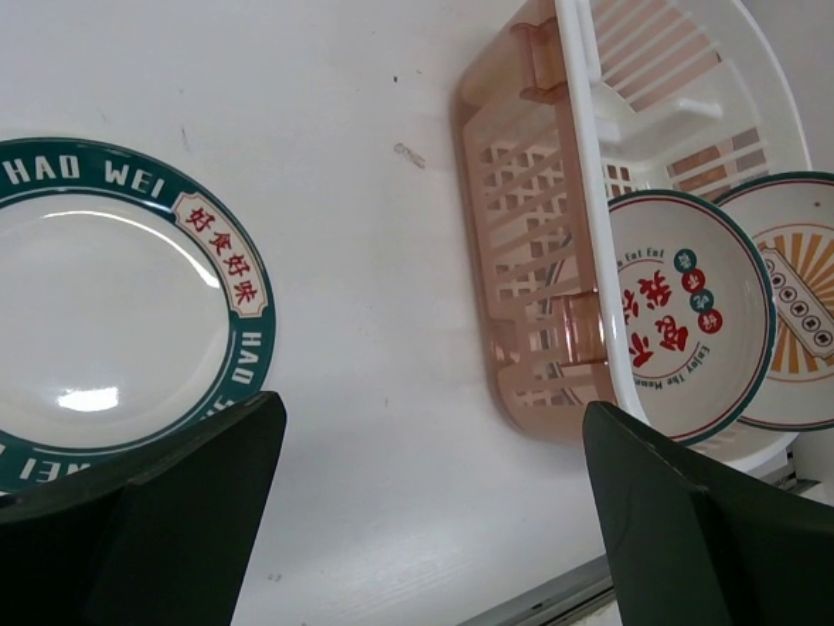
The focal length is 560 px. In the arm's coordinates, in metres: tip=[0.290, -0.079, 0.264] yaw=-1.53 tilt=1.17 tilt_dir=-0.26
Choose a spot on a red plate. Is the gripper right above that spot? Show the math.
Red plate: pixel (680, 317)
Going straight down, the gripper lands at: (221, 430)
Error right in the picture ~ 0.293 m
Error up in the picture ~ 0.090 m
Picture right, in the arm's axes = (cos(yaw), sin(yaw)) = (cos(-1.53), sin(-1.53)) = (0.041, -0.999)
Picture up, in the arm's axes = (-sin(yaw), cos(yaw)) = (0.999, 0.041)
Move = error right * picture right + error up * picture up = 0.293 * (0.041, -0.999) + 0.090 * (0.999, 0.041) = (0.102, -0.289) m
Goal = tip + move = (0.290, -0.079) + (0.102, -0.289) = (0.392, -0.368) m
Distance to move = sqrt(0.102**2 + (-0.289)**2) = 0.306 m
Lined up (within 0.02 m)? 0.306 >= 0.02, so no
